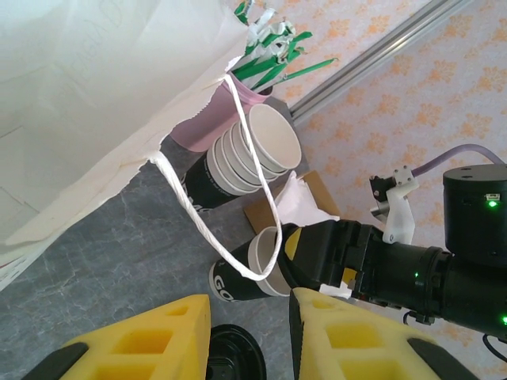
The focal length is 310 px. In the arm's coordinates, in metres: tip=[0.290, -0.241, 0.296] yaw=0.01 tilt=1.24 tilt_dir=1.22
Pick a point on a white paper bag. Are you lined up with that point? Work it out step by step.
White paper bag: at (101, 75)
Where the gripper would land if lowered vertically: (12, 377)
Error right in the picture: about -0.051 m (as if seen from straight overhead; perspective puts the point's pixel right of the landing spot)
Error up in the picture: about 0.214 m
Picture right, in the arm's axes = (cos(yaw), sin(yaw)) = (cos(0.01), sin(0.01)) = (1.000, 0.010)
Picture up, in the arm's axes = (-sin(yaw), cos(yaw)) = (-0.010, 1.000)
Move = error right * picture right + error up * picture up = -0.051 * (1.000, 0.010) + 0.214 * (-0.010, 1.000) = (-0.053, 0.213) m
Goal = tip + move = (0.290, -0.241) + (-0.053, 0.213) = (0.237, -0.028) m
Distance to move = sqrt((-0.053)^2 + 0.213^2) = 0.219 m
Lined up (within 0.02 m)? 0.219 >= 0.02, so no
